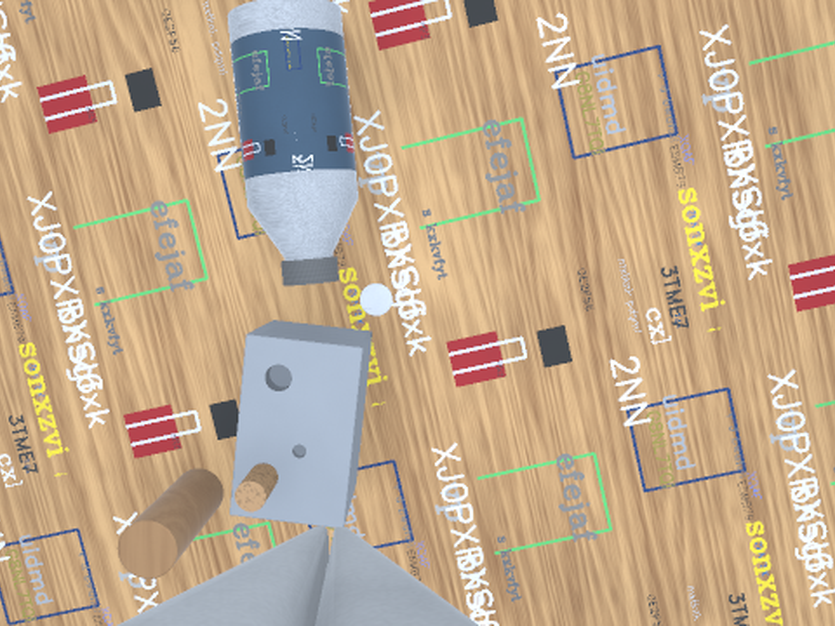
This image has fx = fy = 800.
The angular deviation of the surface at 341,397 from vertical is 90°.
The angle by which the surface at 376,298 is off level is 0°.
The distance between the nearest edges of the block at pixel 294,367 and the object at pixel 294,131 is 2.3 cm.
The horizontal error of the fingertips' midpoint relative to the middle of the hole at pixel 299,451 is 7.0 cm.
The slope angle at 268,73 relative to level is 13°.
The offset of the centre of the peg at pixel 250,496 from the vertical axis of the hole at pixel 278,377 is 5.0 cm.
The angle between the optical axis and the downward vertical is 5°.
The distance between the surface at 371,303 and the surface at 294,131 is 11.1 cm.
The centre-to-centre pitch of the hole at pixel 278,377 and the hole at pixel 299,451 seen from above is 3.8 cm.
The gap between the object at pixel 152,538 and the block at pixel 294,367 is 2.3 cm.
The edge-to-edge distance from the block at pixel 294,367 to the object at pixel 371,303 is 0.9 cm.
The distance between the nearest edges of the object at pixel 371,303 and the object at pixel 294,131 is 2.3 cm.
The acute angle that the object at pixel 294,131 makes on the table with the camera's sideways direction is 85°.
